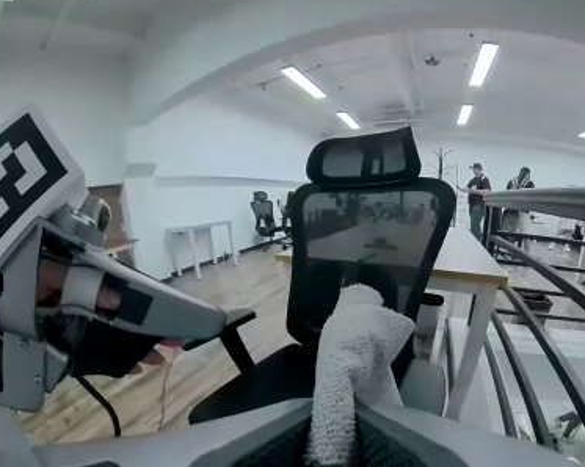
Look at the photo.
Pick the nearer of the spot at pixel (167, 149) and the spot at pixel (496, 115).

spot at pixel (167, 149)

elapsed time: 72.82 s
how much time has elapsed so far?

72.82 s

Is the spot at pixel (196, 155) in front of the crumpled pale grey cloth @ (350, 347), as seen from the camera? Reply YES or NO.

NO

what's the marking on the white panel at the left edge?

It has a blocky black-and-white pattern like a fiducial marker.

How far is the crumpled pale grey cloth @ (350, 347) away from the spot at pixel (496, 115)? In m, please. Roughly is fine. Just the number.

6.5

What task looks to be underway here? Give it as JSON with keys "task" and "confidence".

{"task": "possibly wiping down an office chair with a cloth", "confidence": "medium"}

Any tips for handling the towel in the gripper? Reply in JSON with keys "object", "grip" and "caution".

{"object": "towel", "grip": "keep a firm pinch on the bunched fabric", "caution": "don't let the loose end snag on the chair"}

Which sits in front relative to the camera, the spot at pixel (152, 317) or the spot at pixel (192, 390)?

spot at pixel (152, 317)

